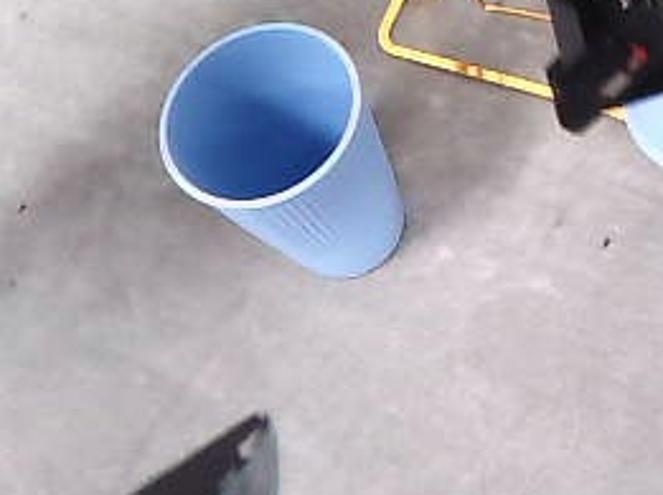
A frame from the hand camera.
Input: Looking at this photo, is the point at (575,295) or the point at (46,300) farther from where the picture was taken?
Output: point at (46,300)
Input: Report the depth value at the upright cup at (280,145). Use millimeters. Just the number.
Output: 528
Input: What's the distance from my viewpoint to the point at (420,163) (millimeters)? Just the number.
Output: 548
Input: How far from the camera would you say the point at (349,237) is (millimeters)? Just the number.
Output: 493
Input: How far back from the lens is the point at (240,110) (millimeters)? Just the number.
Output: 501
Input: How far does the point at (636,11) lie from the point of view of this shot (millimeters)? Just the number.
Output: 334
Input: 260 mm: is the point at (572,62) farther than that from the camera? Answer yes or no.
Output: Yes
